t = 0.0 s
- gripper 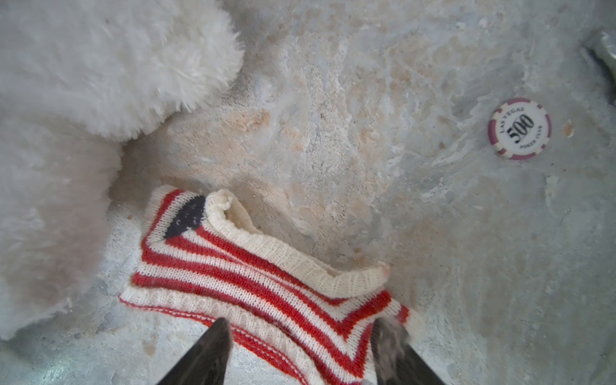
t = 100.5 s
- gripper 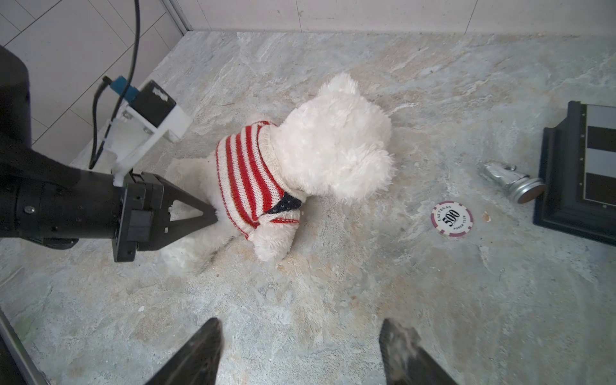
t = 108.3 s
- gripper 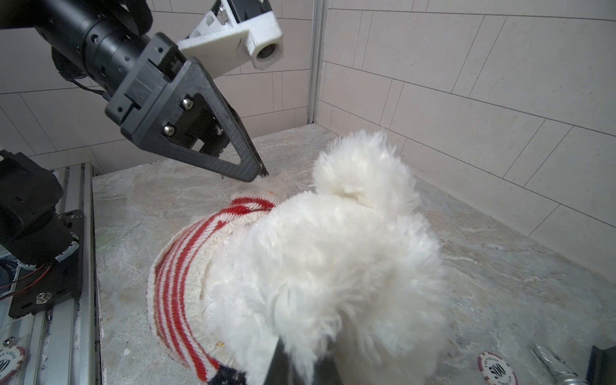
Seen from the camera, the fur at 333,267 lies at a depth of 76 mm.
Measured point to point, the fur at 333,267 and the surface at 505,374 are 357 mm apart.
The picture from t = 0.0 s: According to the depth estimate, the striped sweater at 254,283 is 158 mm from the camera.
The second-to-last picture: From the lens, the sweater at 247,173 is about 244 mm away.
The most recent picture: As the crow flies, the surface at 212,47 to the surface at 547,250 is 646 mm.
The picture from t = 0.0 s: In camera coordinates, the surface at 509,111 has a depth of 153 mm.
